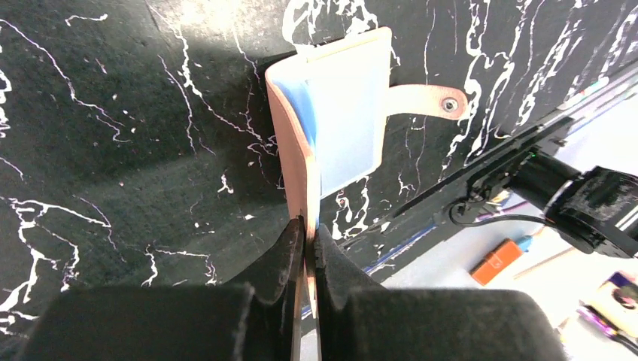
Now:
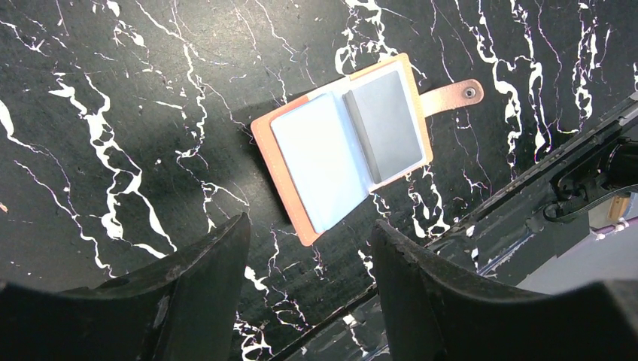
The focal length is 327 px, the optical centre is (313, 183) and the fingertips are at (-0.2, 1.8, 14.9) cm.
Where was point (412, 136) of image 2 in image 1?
[369, 145]
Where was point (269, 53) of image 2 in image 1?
out of view
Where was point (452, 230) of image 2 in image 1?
[368, 229]
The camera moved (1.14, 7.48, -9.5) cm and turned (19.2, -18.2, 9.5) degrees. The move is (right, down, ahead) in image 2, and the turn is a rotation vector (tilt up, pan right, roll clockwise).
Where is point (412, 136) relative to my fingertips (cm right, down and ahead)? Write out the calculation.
Match in image 1: (369, 145)
Lens distortion: small
With the camera's turn undone = (369, 145) rotated by (-19.2, 18.2, -9.5) degrees = (490, 239)
Parallax in y = 239 - 136 = 103 px
Pixels from centre = 239 - 183 = 56 px
Depth = (focal length * move down - pixels from centre * move ahead) / parallax = (327 * 7.48 - 56 * (-9.5)) / 103 = (2445.96 - (-532)) / 103 = 2977.96 / 103 = 28.9 cm
Right of the camera ≈ 8.9 cm
Down from the camera ≈ -4.2 cm
Offset = (right, down, depth) - fingertips = (8.9, -4.2, 28.9) - (-0.2, 1.8, 14.9) = (9.1, -6.0, 14.0) cm
If I closed now, would that point be between the fingertips? no
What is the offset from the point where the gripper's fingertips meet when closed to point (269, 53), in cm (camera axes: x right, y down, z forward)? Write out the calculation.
Match in image 1: out of view, so can't triangulate
Estimated depth ≈ 24.3 cm
Right of the camera = (x - centre x) * depth / focal length = (269 - 313) * 24.3 / 327 = -3.3 cm
Down from the camera = (y - centre y) * depth / focal length = (53 - 183) * 24.3 / 327 = -9.7 cm
Offset = (right, down, depth) - fingertips = (-3.3, -9.7, 24.3) - (-0.2, 1.8, 14.9) = (-3.1, -11.5, 9.4) cm
If I closed now, would that point be between the fingertips? no
